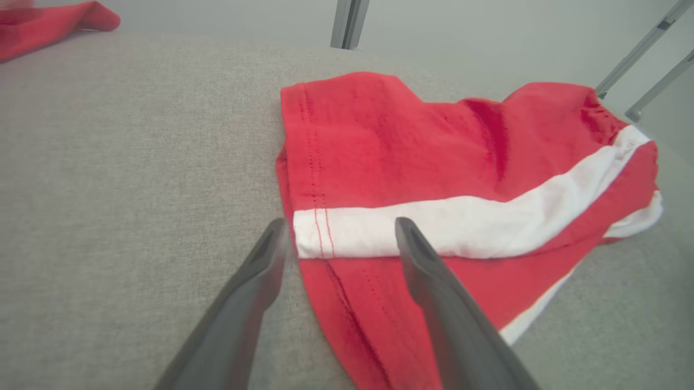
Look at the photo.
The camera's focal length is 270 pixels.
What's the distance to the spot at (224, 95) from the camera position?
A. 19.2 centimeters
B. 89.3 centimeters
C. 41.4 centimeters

A

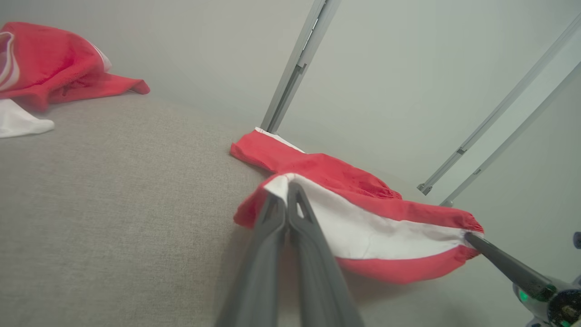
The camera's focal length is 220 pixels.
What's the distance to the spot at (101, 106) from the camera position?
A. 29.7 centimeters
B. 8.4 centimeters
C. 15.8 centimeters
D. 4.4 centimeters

A

